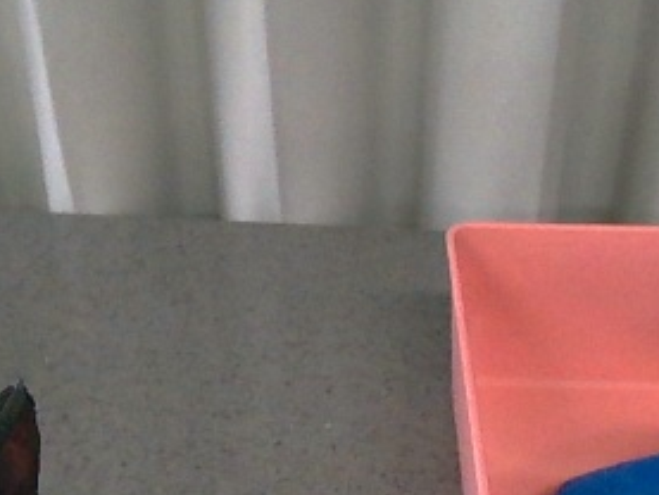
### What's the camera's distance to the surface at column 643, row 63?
The camera is 66.8 cm from the surface at column 643, row 63.

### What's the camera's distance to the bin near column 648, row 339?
The camera is 54.3 cm from the bin near column 648, row 339.

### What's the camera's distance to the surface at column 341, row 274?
The camera is 65.9 cm from the surface at column 341, row 274.

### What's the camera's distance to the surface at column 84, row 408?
The camera is 54.1 cm from the surface at column 84, row 408.

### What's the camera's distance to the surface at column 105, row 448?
The camera is 51.6 cm from the surface at column 105, row 448.

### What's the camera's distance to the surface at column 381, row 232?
The camera is 71.1 cm from the surface at column 381, row 232.

